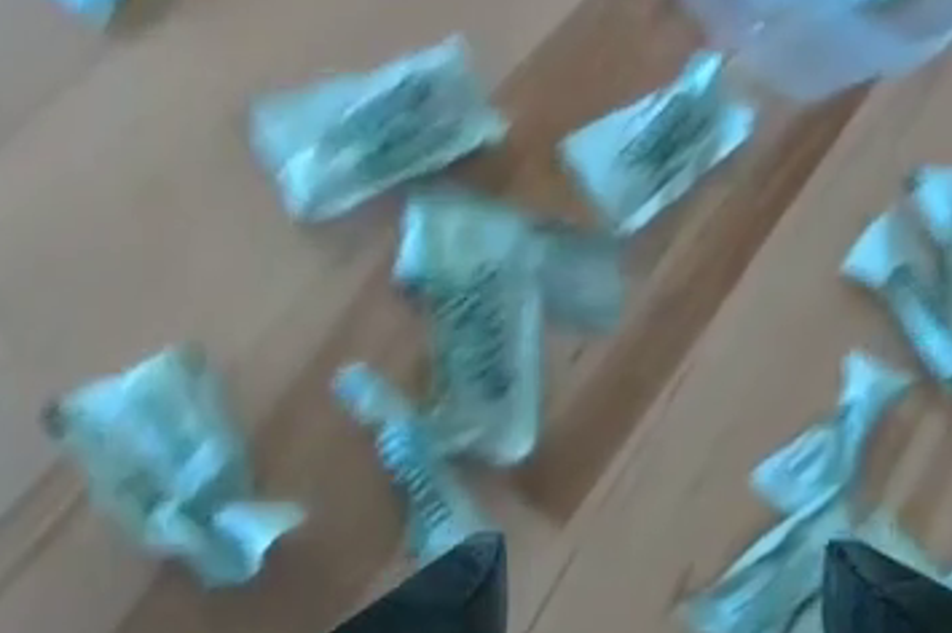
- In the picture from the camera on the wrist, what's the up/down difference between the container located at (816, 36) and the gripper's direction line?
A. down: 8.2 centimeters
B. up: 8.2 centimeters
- B
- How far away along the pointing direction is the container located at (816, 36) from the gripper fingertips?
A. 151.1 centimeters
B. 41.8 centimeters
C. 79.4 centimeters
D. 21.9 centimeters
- D
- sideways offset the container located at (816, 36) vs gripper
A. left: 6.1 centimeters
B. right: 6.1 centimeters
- B
